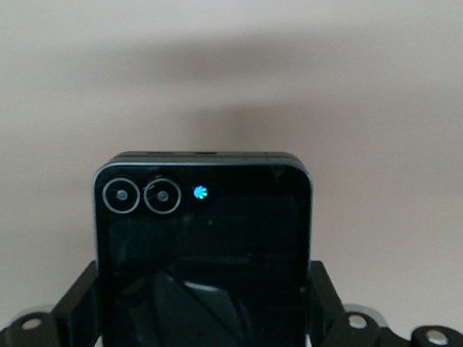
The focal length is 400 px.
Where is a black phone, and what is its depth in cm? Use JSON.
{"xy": [203, 231], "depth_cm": 13.2}
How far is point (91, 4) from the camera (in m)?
0.26
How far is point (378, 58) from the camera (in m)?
0.28
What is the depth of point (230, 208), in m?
0.13
